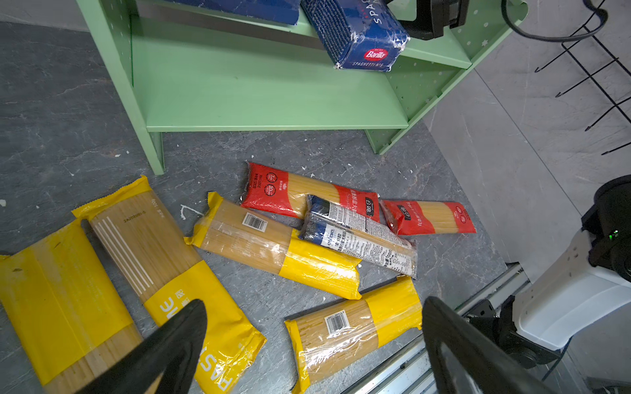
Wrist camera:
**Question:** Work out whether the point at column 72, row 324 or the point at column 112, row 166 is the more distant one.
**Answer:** The point at column 112, row 166.

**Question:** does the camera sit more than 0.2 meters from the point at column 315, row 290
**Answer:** Yes.

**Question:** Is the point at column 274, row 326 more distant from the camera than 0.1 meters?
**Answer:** Yes.

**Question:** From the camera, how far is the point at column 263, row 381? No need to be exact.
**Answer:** Approx. 0.31 meters.

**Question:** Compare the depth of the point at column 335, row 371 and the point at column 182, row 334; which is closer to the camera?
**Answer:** The point at column 182, row 334.

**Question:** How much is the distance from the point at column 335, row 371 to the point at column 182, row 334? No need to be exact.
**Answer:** Approx. 0.34 meters.

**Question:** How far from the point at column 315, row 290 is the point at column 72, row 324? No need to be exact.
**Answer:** Approx. 0.31 meters.

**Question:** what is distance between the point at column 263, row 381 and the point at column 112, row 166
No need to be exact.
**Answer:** Approx. 0.39 meters.

